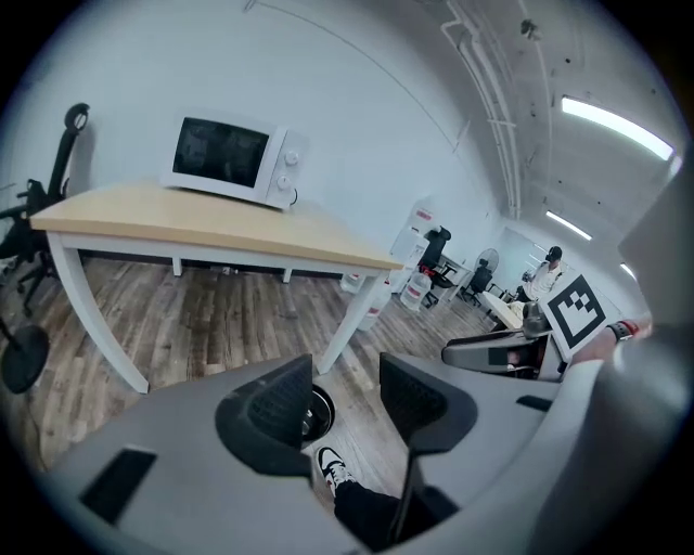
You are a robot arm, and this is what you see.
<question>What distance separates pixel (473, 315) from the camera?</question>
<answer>roughly 298.2 cm</answer>
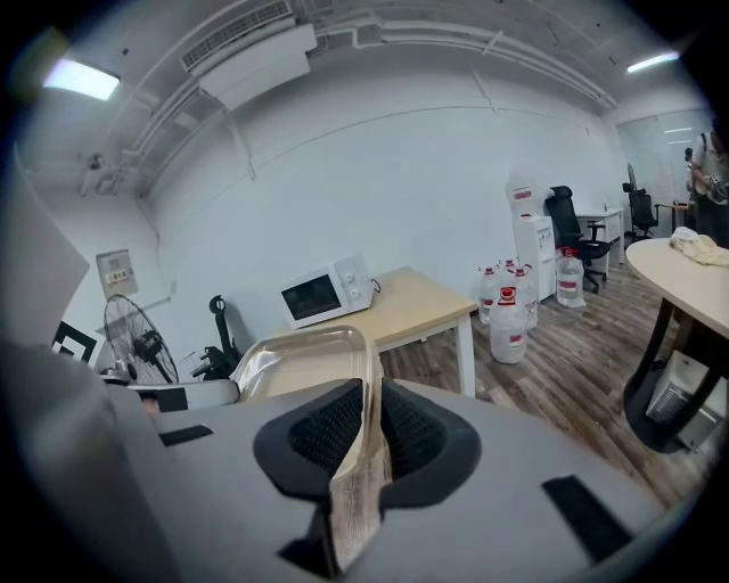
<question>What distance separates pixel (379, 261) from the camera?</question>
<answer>roughly 158.8 cm</answer>
